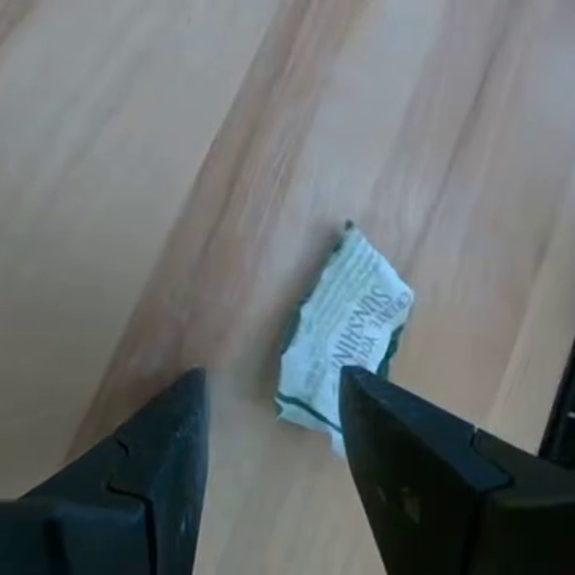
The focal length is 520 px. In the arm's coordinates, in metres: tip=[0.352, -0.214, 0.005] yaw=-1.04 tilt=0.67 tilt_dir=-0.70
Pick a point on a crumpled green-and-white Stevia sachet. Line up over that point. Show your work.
Crumpled green-and-white Stevia sachet: at (348, 339)
Where the gripper would land: (269, 383)
Error right in the picture ≈ 0.020 m
Error up in the picture ≈ 0.008 m
Picture right, in the arm's axes = (cos(yaw), sin(yaw)) = (cos(-1.04), sin(-1.04)) = (0.506, -0.862)
Picture up, in the arm's axes = (-sin(yaw), cos(yaw)) = (0.862, 0.506)
Move = error right × picture right + error up × picture up = 0.020 × (0.506, -0.862) + 0.008 × (0.862, 0.506) = (0.017, -0.013) m
Target = tip + move = (0.352, -0.214) + (0.017, -0.013) = (0.369, -0.227) m
Length of the move = √(0.017² + (-0.013)²) = 0.021 m
Lined up before moving (within 0.02 m)? 0.021 ≥ 0.02, so no
